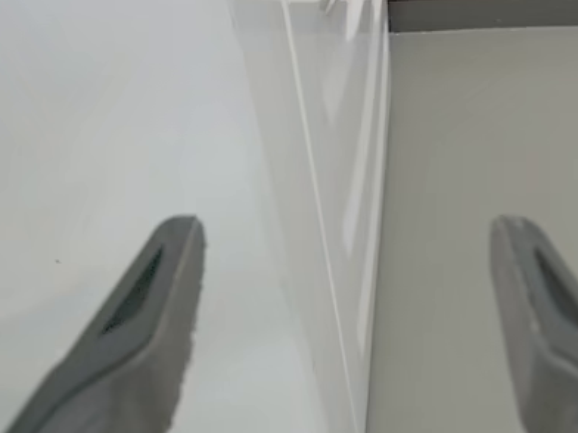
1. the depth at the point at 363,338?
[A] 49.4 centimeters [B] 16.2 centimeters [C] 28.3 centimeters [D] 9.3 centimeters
A
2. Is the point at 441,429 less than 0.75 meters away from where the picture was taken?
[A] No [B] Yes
B
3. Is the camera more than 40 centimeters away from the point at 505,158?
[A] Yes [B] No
A
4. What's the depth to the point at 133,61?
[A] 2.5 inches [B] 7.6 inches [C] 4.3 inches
B
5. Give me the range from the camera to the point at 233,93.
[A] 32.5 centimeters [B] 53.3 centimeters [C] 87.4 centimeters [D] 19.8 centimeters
D
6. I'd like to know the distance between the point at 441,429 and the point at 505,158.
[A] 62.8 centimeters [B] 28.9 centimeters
B
